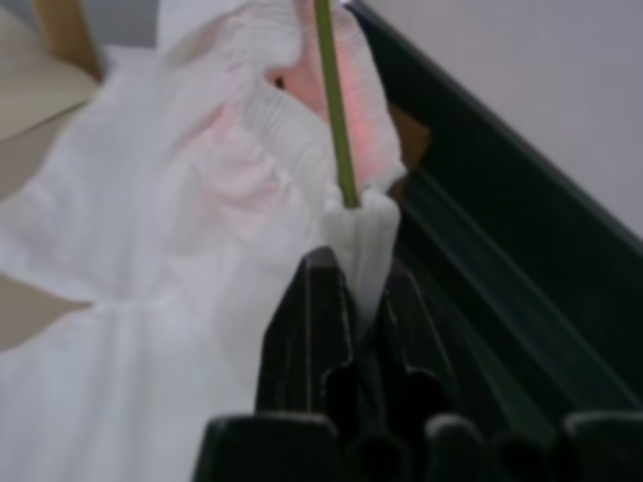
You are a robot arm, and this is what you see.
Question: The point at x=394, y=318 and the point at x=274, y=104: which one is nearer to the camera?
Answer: The point at x=394, y=318

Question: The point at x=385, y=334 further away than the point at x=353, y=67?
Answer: No

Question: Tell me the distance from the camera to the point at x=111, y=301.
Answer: ~0.278 meters

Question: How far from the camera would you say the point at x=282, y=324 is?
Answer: ~0.066 meters

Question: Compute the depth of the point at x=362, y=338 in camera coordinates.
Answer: ~0.070 meters

